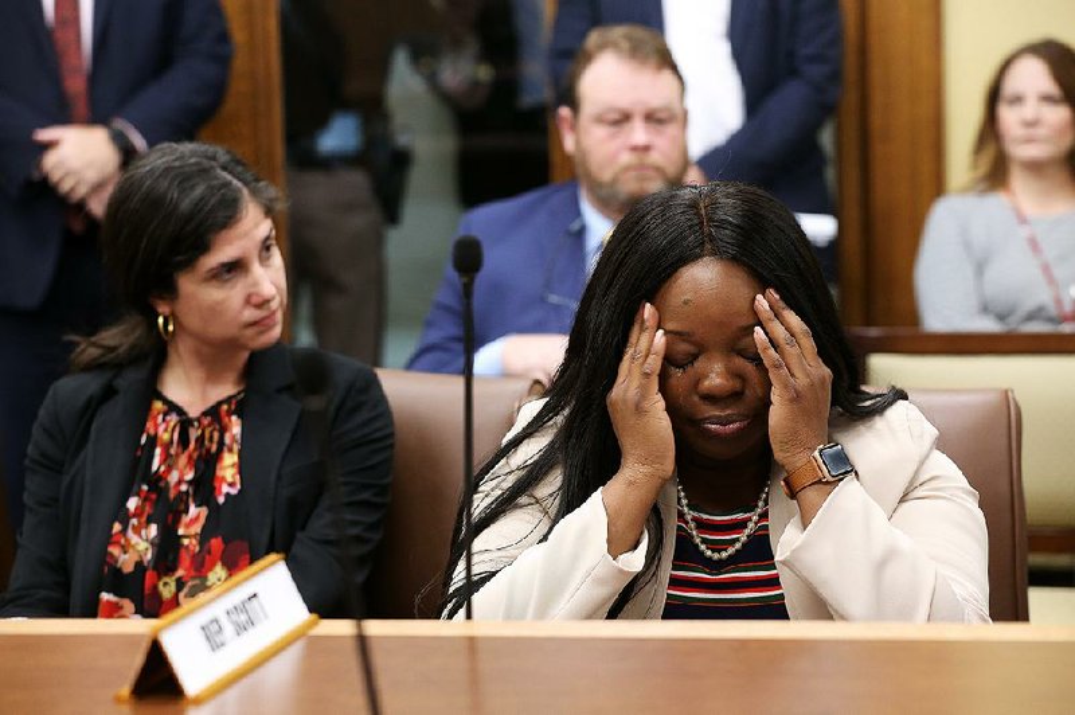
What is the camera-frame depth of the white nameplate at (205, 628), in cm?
288.7
